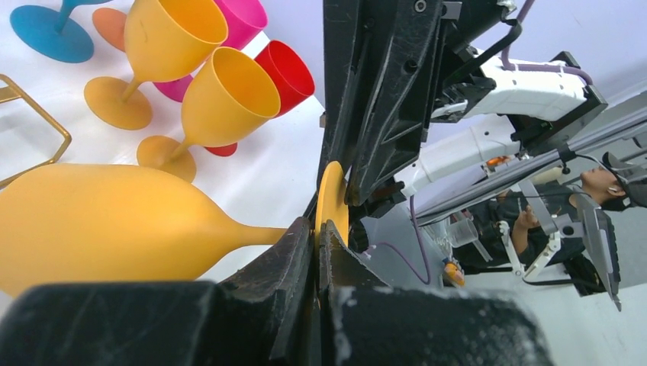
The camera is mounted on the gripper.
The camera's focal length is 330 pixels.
camera-to-pixel (497, 181) distance:
82.3 cm
pixel (508, 91) depth (from camera):
35.2 cm
3D dist pixel (508, 91) to pixel (437, 195):
58.6 cm
range pixel (194, 46) to pixel (168, 313):
32.9 cm
pixel (323, 85) to pixel (545, 224) straight line:
65.7 cm
camera depth of pixel (545, 224):
81.6 cm
